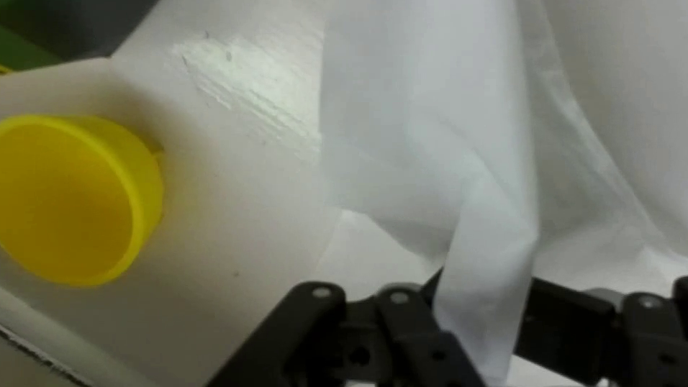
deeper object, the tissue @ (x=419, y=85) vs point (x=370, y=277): point (x=370, y=277)
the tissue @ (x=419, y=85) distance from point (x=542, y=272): 76 millimetres
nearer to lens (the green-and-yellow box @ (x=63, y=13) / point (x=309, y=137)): the green-and-yellow box @ (x=63, y=13)
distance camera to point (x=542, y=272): 175 millimetres
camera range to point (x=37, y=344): 249 millimetres
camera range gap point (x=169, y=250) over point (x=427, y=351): 122 millimetres
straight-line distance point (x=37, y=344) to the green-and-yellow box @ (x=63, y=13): 169 millimetres
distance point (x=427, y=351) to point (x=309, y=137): 108 millimetres
